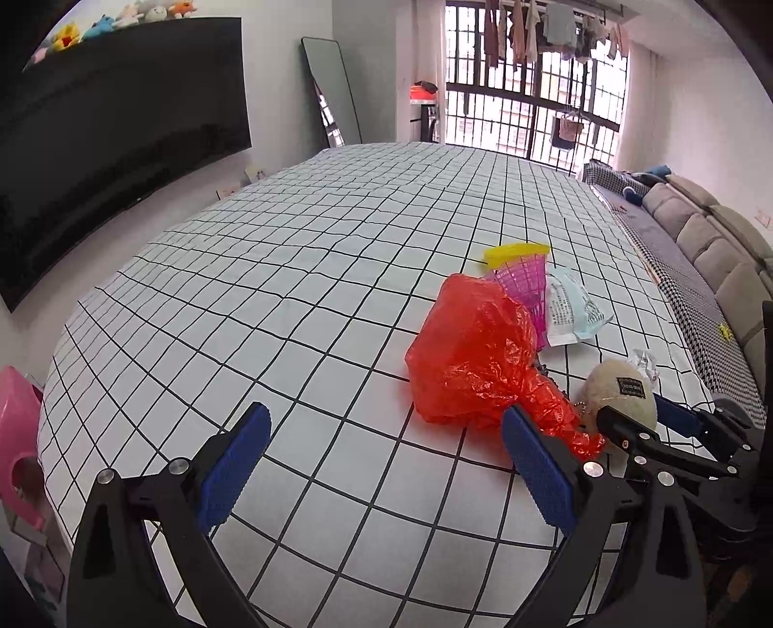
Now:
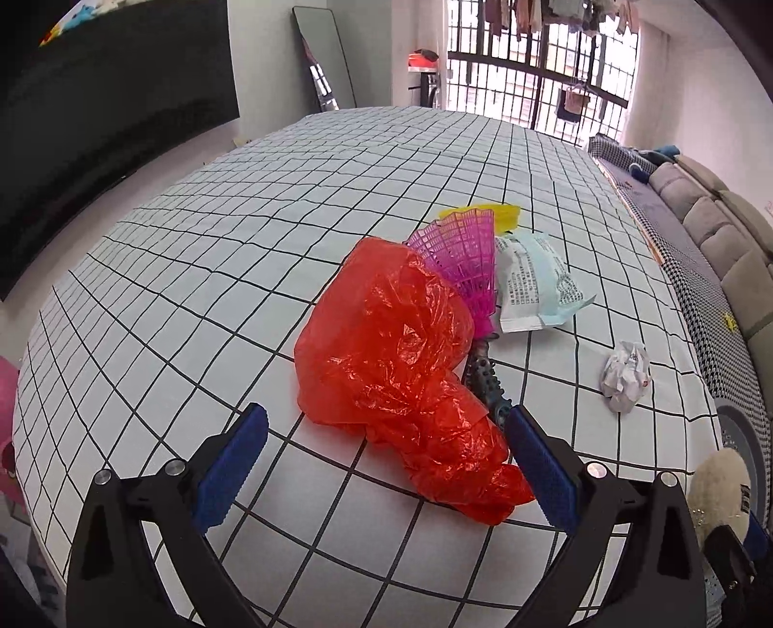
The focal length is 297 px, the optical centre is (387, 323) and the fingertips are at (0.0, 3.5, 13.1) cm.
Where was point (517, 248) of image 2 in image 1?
[553, 281]
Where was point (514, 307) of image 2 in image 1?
[556, 327]
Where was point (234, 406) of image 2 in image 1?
[341, 416]
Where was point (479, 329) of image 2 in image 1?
[538, 343]
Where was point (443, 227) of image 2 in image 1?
[512, 268]
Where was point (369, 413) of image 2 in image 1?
[487, 402]
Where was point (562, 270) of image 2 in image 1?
[587, 297]
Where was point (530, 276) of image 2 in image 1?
[566, 303]
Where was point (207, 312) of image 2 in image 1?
[290, 334]
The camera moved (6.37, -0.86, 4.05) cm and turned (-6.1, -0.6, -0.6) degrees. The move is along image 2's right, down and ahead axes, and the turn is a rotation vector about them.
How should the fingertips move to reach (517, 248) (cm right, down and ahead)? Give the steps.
In image 1: (553, 281)
Lens distortion: too large to triangulate
Depth ≈ 20.0 cm
Right of the camera ≈ 9.6 cm
Down from the camera ≈ -5.6 cm
From the fingertips = (right, down, depth) − fingertips = (9.6, -5.6, 20.0) − (0.0, 3.5, 13.1) = (9.6, -9.1, 6.9) cm
Would closing now pinch that exact spot? no
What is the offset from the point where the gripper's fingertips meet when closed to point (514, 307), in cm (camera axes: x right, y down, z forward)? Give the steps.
In image 1: (556, 327)
Lens distortion: too large to triangulate
Depth ≈ 18.1 cm
Right of the camera ≈ 8.3 cm
Down from the camera ≈ -1.0 cm
From the fingertips = (right, down, depth) − fingertips = (8.3, -1.0, 18.1) − (0.0, 3.5, 13.1) = (8.3, -4.5, 5.0) cm
Would closing now pinch that exact spot? no
